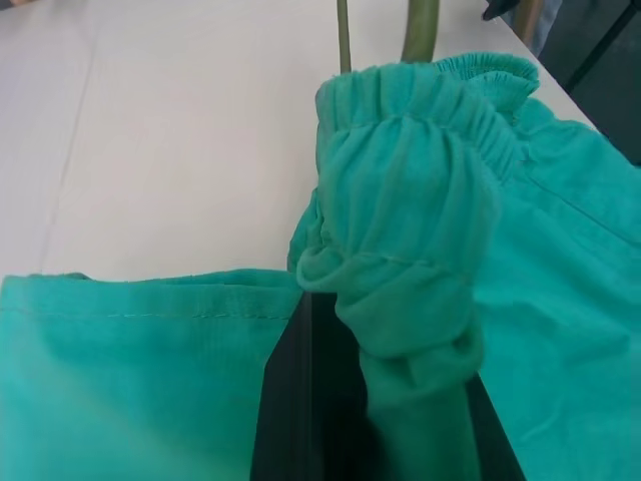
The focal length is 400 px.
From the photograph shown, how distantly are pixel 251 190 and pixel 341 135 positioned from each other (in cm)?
19.4

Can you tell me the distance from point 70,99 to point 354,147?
15.29 inches

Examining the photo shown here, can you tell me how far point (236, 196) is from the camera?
25.5 cm

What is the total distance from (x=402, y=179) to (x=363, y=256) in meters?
0.013

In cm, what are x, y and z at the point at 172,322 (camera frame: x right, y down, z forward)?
(-3.8, 2.0, 10.1)

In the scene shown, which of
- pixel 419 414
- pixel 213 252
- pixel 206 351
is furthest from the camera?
pixel 213 252

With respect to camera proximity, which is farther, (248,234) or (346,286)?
(248,234)

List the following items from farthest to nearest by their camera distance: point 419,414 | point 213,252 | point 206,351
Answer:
1. point 213,252
2. point 206,351
3. point 419,414

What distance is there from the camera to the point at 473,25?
327 mm

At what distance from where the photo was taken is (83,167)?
0.302 m

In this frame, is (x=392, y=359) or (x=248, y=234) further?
(x=248, y=234)

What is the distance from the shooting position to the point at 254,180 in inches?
10.25

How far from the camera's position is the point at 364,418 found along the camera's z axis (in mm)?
61

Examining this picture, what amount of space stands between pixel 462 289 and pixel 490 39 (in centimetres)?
32.8

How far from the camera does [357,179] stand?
0.063 meters

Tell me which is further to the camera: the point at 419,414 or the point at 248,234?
the point at 248,234

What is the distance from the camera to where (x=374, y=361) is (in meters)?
0.062

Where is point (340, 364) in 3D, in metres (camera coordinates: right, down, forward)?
(0.003, 0.019, 0.061)

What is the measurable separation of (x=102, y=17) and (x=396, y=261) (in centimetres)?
51.0

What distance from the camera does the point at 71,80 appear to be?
37.2 cm

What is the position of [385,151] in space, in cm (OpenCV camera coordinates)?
(1.1, -1.5, 6.4)

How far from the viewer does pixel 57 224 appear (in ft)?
0.897

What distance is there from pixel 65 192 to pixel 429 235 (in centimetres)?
31.0
